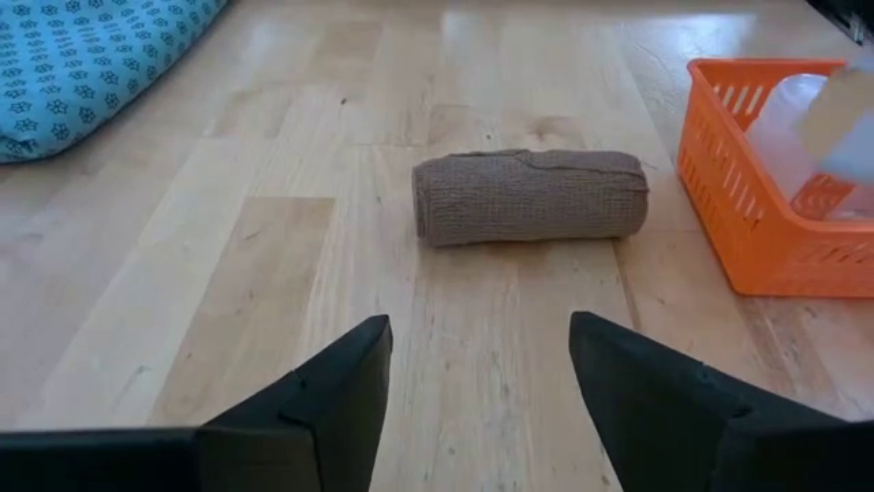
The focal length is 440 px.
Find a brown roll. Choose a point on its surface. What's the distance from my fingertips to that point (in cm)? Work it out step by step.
Where the fingertips would meet: pixel (481, 328), depth ≈ 11.0 cm
Brown roll: pixel (531, 194), depth ≈ 19.4 cm
Forward = object depth - fingertip depth = 19.4 - 11.0 = 8.4 cm
Right of the fingertips ≈ 3.0 cm
Down from the fingertips ≈ -4.4 cm
Total distance = sqrt(forward^2 + right^2 + down^2) = sqrt(8.4^2 + 3.0^2 + (-4.4)^2) = 9.9 cm
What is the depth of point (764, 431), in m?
0.053
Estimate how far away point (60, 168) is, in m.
0.254
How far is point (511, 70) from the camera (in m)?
0.327
